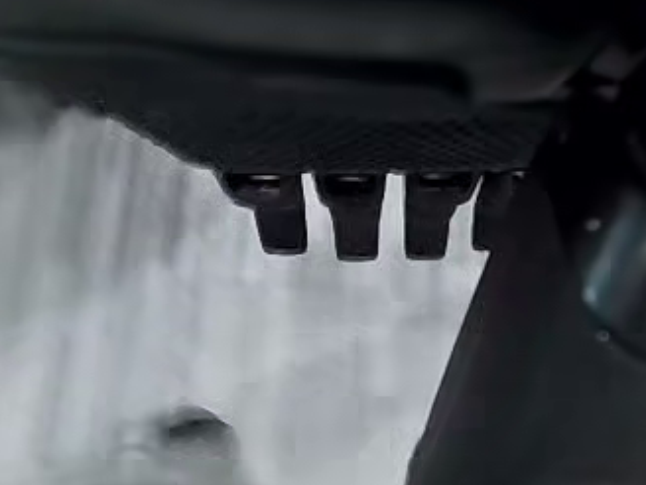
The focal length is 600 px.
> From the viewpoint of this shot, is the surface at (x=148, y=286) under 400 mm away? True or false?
false
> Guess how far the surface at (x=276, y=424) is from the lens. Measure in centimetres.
58.2 cm
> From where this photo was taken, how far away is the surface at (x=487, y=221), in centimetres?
13.0 cm
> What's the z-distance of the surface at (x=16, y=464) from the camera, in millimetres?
595 mm
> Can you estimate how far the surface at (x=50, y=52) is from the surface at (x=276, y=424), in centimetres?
55.9 cm
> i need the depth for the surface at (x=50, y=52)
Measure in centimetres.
6.0 cm
